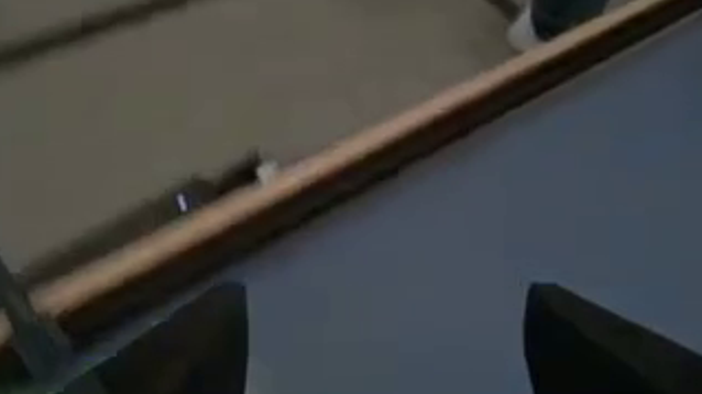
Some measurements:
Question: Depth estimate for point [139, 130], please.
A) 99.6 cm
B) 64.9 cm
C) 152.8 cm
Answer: C

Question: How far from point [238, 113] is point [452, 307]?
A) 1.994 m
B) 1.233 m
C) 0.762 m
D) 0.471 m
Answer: B

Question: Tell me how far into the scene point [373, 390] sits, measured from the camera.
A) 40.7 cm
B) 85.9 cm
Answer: A

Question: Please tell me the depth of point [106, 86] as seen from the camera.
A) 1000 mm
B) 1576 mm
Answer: B

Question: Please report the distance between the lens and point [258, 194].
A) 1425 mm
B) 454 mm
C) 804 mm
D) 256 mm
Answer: B

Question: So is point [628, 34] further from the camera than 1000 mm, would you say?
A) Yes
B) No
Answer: B

